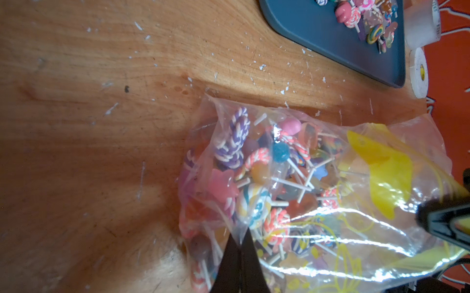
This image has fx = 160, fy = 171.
Using the camera on my hand, how far up or down is the blue tray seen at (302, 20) from where I point, in m? No need to be exact.
=> up: 0.12
Starting from the current fingertip position, how should the arm move in the gripper frame to reach the ziploc bag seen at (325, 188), in m? No need to be exact.
=> right: 0.06, up: 0.01, forward: 0.03
left or right of the jaws: the blue tray
=> right
How far ahead along the tool axis is the blue tray from the TCP, in m? No need to be exact. Number only.
=> 0.16
